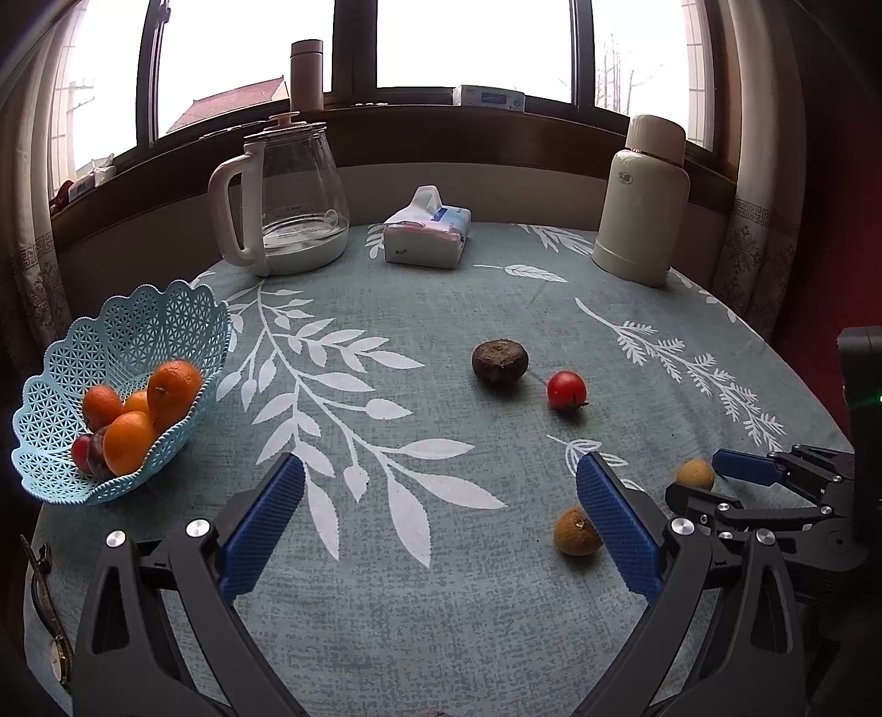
**Question:** how far is the tissue pack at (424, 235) from the camera along each axis (x right, y up, z backward)? give three numbers in cm.
**Answer:** (-1.6, 14.8, -37.8)

